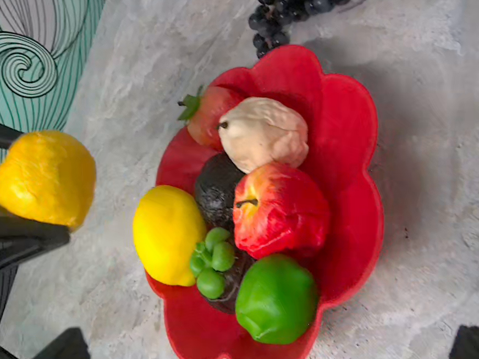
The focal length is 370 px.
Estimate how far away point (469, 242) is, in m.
0.24
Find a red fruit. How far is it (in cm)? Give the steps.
Position in the image: (280, 213)
Opposite edges: (232, 213), (328, 204)
Size in pixels = √((328 − 232)² + (213 − 204)²) = 96 px
Actual size ≈ 7.3 cm
Distance from the camera = focal length × actual size ÷ size in pixels = 370 × 7.3 ÷ 96 = 28.1 cm
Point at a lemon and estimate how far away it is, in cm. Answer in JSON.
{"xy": [167, 220], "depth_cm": 32.0}
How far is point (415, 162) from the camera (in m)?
0.28
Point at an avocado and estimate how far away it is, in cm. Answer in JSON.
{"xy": [218, 178], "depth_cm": 32.5}
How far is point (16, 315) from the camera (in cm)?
59.9
